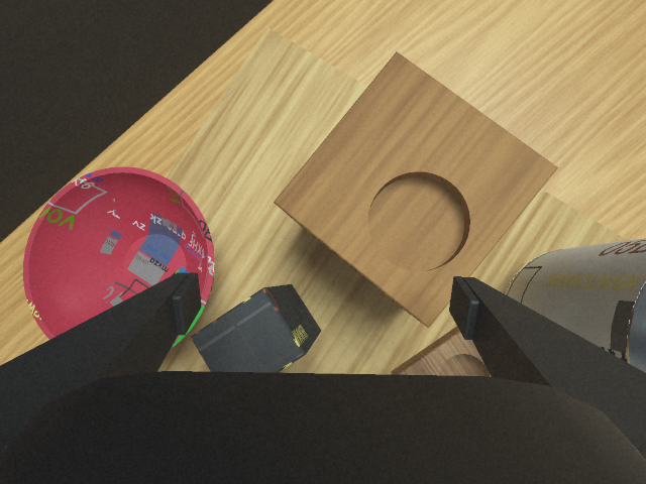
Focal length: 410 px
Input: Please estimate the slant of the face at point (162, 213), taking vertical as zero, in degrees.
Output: 42
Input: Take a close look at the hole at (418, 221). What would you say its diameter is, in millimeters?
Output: 37
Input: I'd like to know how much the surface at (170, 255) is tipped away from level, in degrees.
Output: 0
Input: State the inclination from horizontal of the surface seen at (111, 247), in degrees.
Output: 46
